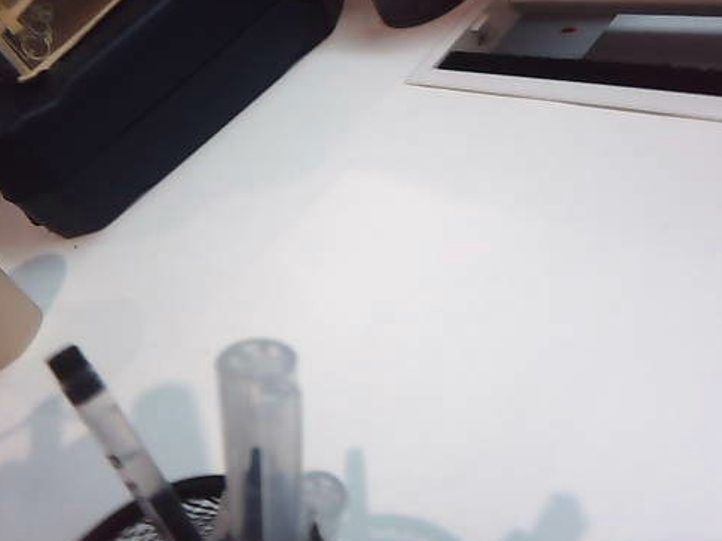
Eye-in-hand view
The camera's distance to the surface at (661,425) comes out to 21.8 cm.
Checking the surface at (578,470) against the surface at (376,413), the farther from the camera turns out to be the surface at (376,413).
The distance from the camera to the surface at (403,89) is 41.0 cm.
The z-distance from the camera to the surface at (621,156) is 29.9 cm.
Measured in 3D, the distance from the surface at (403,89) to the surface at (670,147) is 16.8 cm.
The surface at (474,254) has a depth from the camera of 29.8 cm.
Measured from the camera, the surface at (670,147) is 29.1 cm away.
